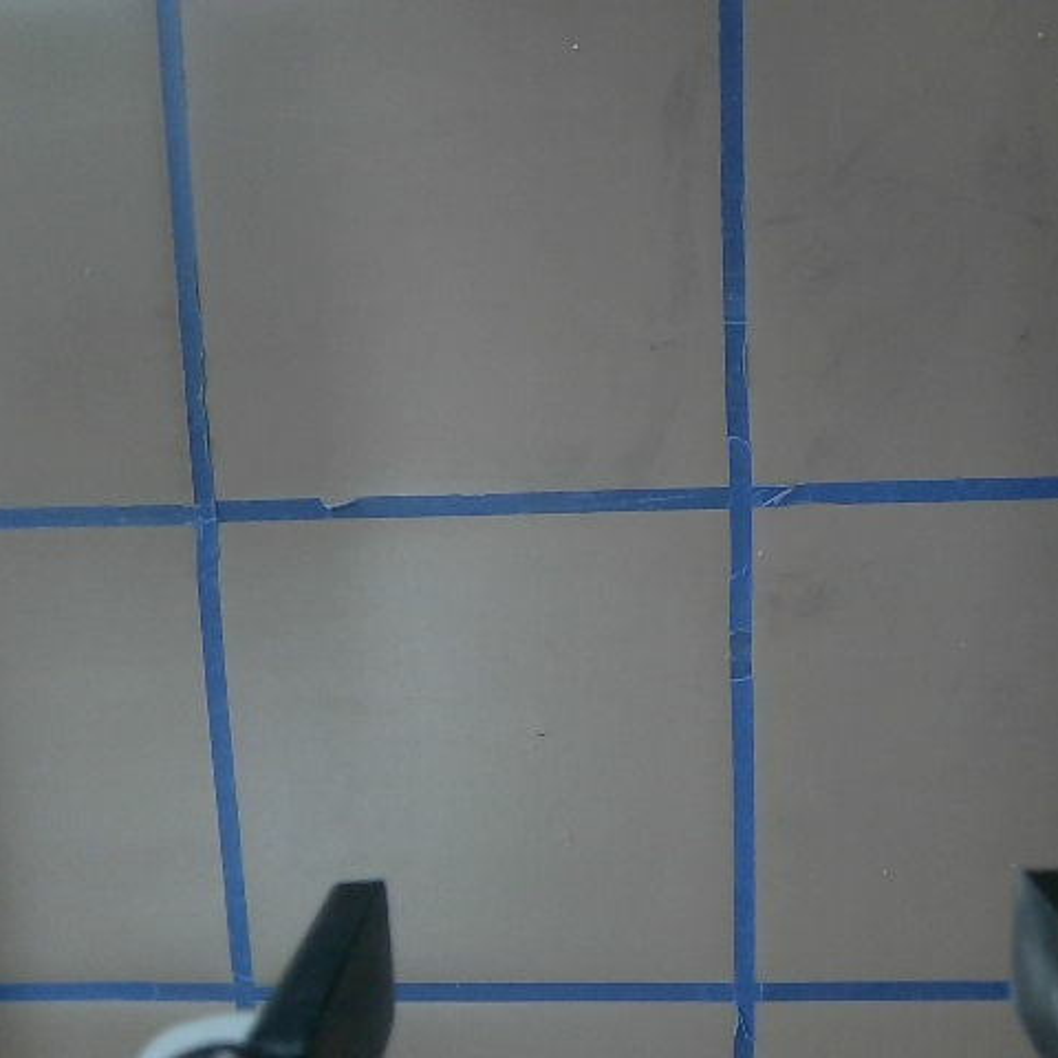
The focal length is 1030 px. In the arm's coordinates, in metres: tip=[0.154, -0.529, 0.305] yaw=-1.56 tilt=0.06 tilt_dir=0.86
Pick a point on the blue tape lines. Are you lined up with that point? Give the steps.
Blue tape lines: pixel (737, 497)
Spot straight below the gripper: (680, 608)
Gap right in the picture ~ 0.027 m
Gap up in the picture ~ 0.050 m
Picture right, in the arm's axes = (cos(yaw), sin(yaw)) = (cos(-1.56), sin(-1.56)) = (0.011, -1.000)
Picture up, in the arm's axes = (-sin(yaw), cos(yaw)) = (1.000, 0.011)
Move = gap right * picture right + gap up * picture up = 0.027 * (0.011, -1.000) + 0.050 * (1.000, 0.011) = (0.050, -0.026) m
New position = tip + move = (0.154, -0.529) + (0.050, -0.026) = (0.204, -0.555) m
Distance to move = sqrt(0.050**2 + (-0.026)**2) = 0.056 m
Lined up (within 0.02 m)? 0.056 >= 0.02, so no
